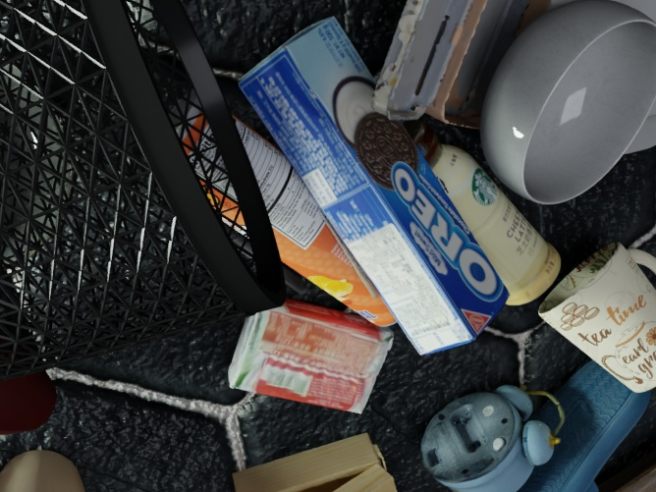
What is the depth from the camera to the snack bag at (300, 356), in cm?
70.7
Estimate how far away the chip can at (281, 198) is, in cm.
63.4
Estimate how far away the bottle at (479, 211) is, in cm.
66.2
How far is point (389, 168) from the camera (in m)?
0.57
